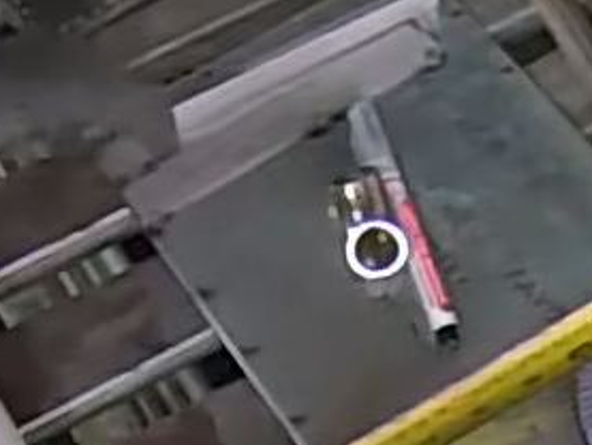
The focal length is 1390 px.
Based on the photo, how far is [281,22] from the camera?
2.308ft

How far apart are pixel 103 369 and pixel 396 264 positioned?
0.463 ft

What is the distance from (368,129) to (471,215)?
0.066 meters

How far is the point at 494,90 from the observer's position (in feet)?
2.252

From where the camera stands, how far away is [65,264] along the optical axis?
67.0cm

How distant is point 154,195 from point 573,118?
0.679 ft

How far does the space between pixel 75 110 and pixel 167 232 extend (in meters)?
0.077

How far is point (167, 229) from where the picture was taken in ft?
2.145

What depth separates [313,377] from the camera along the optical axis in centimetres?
61.6

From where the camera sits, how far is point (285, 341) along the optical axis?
2.053ft

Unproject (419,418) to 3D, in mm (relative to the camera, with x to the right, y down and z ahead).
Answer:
(52, 83, 585)

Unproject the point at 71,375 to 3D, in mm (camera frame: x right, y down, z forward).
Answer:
(-101, 69, 637)

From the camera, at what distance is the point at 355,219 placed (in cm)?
62.3

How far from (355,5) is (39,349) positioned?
0.232 m

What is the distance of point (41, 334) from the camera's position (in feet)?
2.110

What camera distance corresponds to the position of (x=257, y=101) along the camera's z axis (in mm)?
680

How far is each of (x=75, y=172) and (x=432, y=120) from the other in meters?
0.174

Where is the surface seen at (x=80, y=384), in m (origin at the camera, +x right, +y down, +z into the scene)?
(-0.097, 0.073, 0.633)
